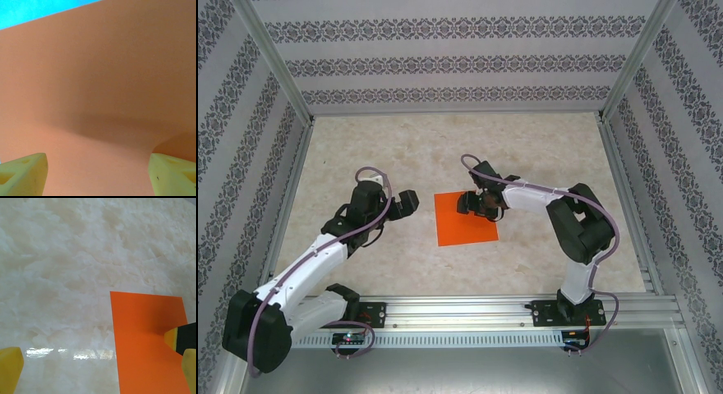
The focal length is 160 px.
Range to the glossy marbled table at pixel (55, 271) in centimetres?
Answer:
23.6
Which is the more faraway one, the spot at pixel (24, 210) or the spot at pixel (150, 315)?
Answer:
spot at pixel (150, 315)
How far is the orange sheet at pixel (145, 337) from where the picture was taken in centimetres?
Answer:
27.6
